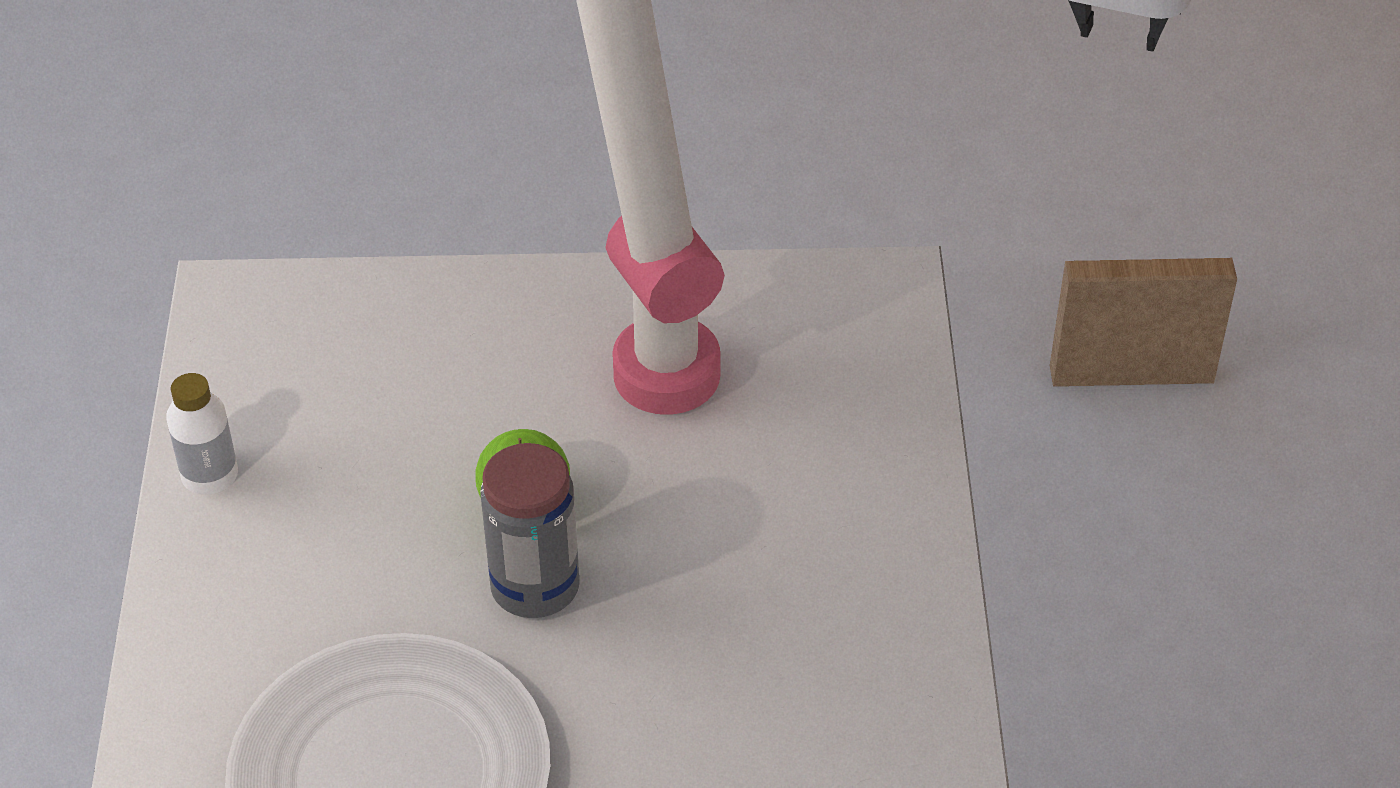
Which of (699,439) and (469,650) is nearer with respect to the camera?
(469,650)

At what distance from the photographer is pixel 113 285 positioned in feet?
11.41

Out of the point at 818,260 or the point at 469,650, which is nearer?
the point at 469,650

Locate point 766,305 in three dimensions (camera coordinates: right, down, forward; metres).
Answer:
(0.059, -0.078, 2.188)

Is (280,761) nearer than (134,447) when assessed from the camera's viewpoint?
Yes

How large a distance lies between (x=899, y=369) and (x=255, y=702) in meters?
0.62

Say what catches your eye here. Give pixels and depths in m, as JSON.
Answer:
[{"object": "jar", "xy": [530, 530], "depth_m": 1.870}]

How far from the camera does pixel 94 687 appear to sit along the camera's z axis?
9.905 feet

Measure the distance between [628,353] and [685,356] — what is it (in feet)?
0.17

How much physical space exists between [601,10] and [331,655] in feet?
1.77

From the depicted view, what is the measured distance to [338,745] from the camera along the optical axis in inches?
73.79

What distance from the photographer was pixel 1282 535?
3.17 meters

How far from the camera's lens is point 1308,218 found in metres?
3.56

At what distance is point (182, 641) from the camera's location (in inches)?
76.56

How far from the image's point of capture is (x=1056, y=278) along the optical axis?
348.1 centimetres

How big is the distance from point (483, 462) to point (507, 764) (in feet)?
0.86

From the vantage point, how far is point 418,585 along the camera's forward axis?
1.98 meters

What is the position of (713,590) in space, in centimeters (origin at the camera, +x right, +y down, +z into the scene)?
(1.1, 15.6, 197.7)
